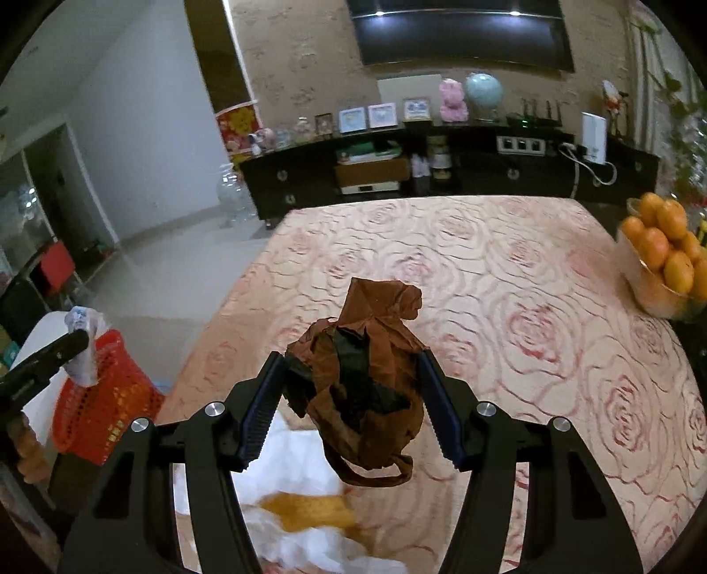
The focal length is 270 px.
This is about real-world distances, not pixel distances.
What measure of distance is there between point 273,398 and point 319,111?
1733mm

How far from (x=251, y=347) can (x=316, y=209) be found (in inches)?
14.34

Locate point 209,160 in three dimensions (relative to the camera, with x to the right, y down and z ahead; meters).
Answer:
(-1.103, -1.012, 1.740)

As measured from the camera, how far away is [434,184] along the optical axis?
1.332 meters

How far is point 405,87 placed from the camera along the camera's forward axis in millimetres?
1190

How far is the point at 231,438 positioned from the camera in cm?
6.2

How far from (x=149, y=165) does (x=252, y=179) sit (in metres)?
1.564

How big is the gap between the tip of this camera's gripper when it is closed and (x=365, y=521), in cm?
13.1

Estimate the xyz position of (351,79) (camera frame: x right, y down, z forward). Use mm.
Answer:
(0, -1220, 1227)

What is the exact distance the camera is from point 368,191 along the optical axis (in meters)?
1.303

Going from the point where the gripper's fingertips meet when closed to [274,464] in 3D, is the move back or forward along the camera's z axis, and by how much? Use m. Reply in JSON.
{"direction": "forward", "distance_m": 0.042}

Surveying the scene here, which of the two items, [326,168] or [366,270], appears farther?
[326,168]

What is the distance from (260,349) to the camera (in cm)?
29.5

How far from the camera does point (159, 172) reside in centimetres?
186.2

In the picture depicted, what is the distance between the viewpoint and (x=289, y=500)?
0.468 ft

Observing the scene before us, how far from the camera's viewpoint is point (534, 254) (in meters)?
0.318

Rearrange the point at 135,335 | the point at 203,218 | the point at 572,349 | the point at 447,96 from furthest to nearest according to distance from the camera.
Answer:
the point at 203,218 → the point at 135,335 → the point at 447,96 → the point at 572,349

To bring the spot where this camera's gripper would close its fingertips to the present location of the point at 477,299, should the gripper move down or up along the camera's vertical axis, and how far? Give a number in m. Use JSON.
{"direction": "up", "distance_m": 0.027}

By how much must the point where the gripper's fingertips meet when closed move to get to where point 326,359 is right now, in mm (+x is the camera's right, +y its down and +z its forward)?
(-10, -10, -28)

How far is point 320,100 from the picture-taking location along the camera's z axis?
4.425ft

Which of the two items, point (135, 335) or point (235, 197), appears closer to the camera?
point (135, 335)

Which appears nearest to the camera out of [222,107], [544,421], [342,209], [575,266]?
[544,421]

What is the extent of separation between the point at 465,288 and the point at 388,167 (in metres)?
1.073

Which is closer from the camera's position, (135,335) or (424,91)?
(135,335)

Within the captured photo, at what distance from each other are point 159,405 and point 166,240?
2.293 m

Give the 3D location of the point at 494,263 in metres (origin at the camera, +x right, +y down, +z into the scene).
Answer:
(0.188, -0.035, 0.321)

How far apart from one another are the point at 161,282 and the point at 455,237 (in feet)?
5.655
